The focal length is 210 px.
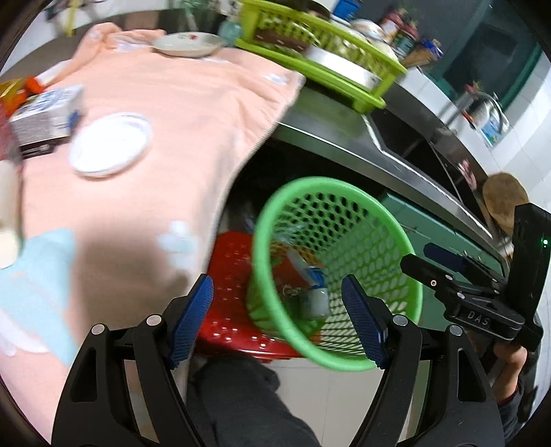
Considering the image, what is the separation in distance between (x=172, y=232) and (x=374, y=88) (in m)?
0.518

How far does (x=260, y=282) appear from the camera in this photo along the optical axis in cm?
19.4

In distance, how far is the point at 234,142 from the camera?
258 mm

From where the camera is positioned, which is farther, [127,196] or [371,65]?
[371,65]

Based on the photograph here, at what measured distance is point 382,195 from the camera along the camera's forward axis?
41.5 cm

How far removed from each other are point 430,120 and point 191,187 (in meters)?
0.978

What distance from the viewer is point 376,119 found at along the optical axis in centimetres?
69.7

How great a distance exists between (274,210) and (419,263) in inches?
6.42

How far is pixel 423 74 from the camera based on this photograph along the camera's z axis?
530 millimetres

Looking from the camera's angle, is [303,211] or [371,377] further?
[371,377]

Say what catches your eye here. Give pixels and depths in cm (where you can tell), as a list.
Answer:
- white lid (110, 144): 16.4 cm
- red stool (234, 309): 40.2 cm
- small box (41, 117)
- plate (188, 45)
- pink towel (155, 113): 20.8 cm

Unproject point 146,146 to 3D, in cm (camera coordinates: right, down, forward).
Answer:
(-13.6, -7.9, 18.0)

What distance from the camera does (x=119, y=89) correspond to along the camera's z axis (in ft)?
0.698

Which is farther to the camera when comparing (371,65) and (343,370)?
(371,65)

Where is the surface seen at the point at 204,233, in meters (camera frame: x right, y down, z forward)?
(-0.069, 0.011, 0.192)

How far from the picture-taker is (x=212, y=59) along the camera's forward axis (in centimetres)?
35.5

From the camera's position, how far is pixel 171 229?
0.503 feet

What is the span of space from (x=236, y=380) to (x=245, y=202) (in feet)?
2.191
